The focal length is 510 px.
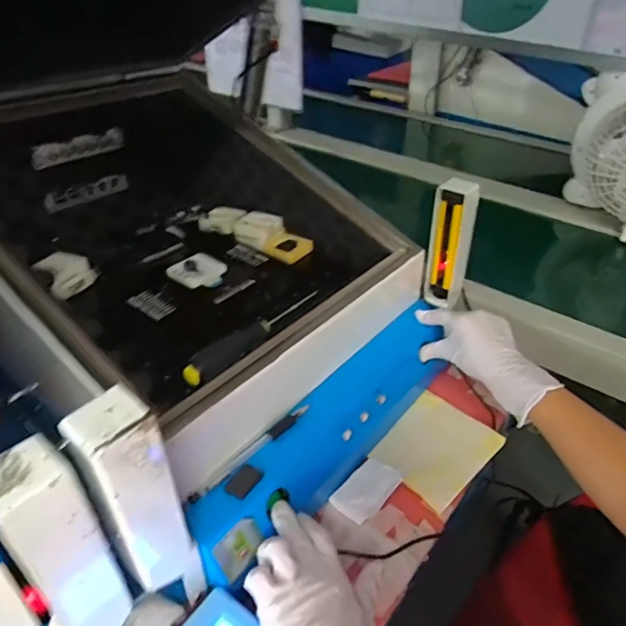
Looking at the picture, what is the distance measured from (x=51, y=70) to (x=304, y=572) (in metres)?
0.642

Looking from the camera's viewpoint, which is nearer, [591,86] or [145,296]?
[145,296]

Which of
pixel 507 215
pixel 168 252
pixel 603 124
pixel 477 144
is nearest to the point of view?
pixel 168 252

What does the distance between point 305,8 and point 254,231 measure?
58.9 centimetres

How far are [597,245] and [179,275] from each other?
26.41 inches

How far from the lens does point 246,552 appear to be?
16.89 inches

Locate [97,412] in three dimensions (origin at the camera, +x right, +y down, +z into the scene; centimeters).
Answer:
(-12.3, 5.7, 31.0)

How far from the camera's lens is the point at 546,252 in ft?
2.941

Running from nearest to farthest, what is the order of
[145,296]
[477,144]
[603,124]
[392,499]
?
1. [392,499]
2. [145,296]
3. [603,124]
4. [477,144]

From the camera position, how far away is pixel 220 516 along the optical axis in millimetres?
431

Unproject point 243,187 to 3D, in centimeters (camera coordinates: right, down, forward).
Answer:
(-9.8, -18.0, 73.1)

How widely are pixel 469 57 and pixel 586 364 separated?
0.953m

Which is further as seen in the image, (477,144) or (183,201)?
(477,144)

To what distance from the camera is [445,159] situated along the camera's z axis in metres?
1.407

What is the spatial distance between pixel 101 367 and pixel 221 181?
15.54 inches

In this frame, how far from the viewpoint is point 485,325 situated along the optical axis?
0.553m

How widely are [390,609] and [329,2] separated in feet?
3.249

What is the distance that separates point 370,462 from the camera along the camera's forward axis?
545mm

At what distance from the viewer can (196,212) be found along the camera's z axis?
78.8cm

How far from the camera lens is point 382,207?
136.6cm

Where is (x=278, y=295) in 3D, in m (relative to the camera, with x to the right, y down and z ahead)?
(-0.039, -0.021, 0.606)

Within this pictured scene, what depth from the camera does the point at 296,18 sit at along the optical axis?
1.006 meters

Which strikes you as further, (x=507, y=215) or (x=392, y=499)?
(x=507, y=215)
